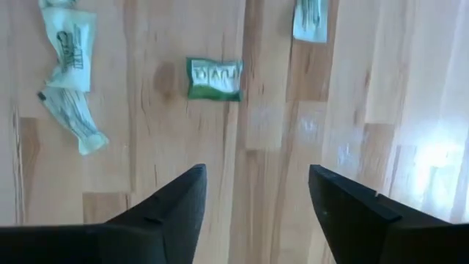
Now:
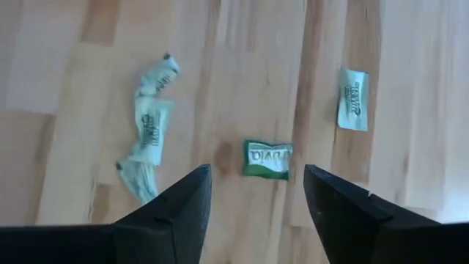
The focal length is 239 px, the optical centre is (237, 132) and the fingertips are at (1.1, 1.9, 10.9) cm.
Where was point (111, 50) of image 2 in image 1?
out of view
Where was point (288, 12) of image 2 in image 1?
out of view
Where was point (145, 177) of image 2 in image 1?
[74, 105]
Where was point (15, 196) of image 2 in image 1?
out of view
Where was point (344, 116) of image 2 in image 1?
[300, 26]
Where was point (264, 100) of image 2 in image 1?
[208, 11]
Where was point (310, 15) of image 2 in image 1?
out of view
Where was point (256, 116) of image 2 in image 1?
[199, 30]
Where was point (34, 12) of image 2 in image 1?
out of view
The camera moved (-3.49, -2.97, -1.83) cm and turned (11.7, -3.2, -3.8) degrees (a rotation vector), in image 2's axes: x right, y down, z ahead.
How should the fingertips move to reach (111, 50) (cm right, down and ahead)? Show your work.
Same point in image 1: out of view, so can't triangulate
Estimated depth ≈ 21.9 cm
Right of the camera ≈ -11.7 cm
Down from the camera ≈ -7.6 cm
Offset = (right, down, depth) − fingertips = (-11.7, -7.6, 21.9) − (1.1, 1.9, 10.9) = (-12.8, -9.5, 11.0) cm
Would closing now pinch that exact spot? no
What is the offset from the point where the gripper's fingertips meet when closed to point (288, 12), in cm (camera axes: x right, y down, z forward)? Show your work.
Same point in image 1: out of view, so can't triangulate
Estimated depth ≈ 24.2 cm
Right of the camera = (x − centre x) × depth / focal length = (288 − 237) × 24.2 / 239 = 5.2 cm
Down from the camera = (y − centre y) × depth / focal length = (12 − 132) × 24.2 / 239 = -12.2 cm
Offset = (right, down, depth) − fingertips = (5.2, -12.2, 24.2) − (1.1, 1.9, 10.9) = (4.1, -14.1, 13.3) cm
Would closing now pinch that exact spot? no
